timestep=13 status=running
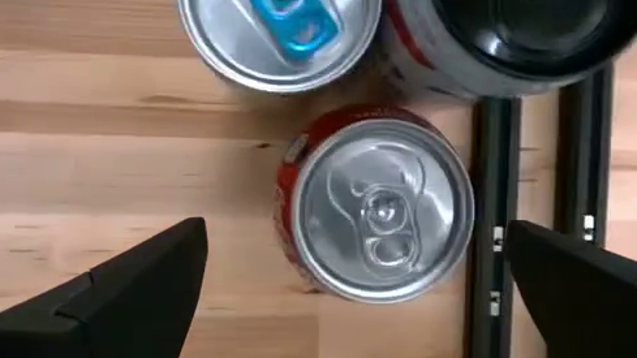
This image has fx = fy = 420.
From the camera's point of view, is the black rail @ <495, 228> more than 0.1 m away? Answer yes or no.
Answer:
yes
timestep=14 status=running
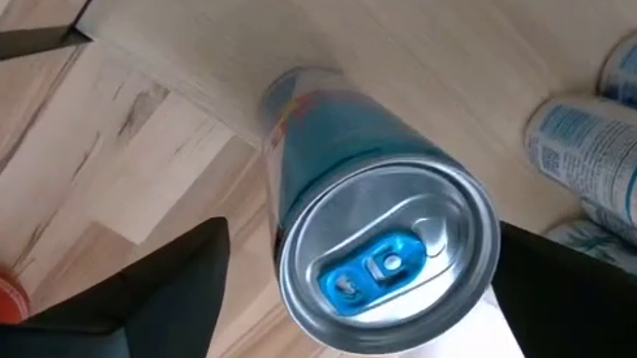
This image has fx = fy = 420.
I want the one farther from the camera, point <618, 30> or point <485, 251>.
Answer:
point <618, 30>
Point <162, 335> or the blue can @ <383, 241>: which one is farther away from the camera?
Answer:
the blue can @ <383, 241>
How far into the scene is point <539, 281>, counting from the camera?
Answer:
0.082 m
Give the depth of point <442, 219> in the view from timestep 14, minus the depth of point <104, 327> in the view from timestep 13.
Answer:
0.030 m
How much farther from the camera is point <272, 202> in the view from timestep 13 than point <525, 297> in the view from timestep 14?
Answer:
0.158 m
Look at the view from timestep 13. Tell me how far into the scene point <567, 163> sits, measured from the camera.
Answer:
0.245 m
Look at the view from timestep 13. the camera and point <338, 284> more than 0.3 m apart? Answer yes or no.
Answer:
no
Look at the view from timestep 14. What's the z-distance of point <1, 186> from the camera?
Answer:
0.250 m
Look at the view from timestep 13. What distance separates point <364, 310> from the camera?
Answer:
0.254 m
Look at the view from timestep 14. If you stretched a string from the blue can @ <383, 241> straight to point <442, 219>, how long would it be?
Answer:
0.014 m
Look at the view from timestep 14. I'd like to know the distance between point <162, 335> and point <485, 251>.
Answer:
0.071 m
